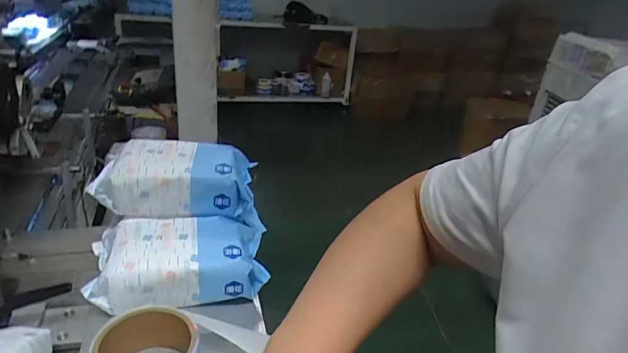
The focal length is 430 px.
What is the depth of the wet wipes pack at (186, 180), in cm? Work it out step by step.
Edge pixels: (85, 190), (256, 210)
Real span ~ 22.0 cm
Span in pixels = sqrt((256 - 85)**2 + (210 - 190)**2) = 172 px
Distance = focal length * real span / span in pixels = 430 * 22.0 / 172 = 55.0 cm
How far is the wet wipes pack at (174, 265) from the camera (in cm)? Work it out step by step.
Edge pixels: (80, 290), (267, 270)
Real span ~ 21.6 cm
Span in pixels = sqrt((267 - 80)**2 + (290 - 270)**2) = 188 px
Distance = focal length * real span / span in pixels = 430 * 21.6 / 188 = 49.4 cm
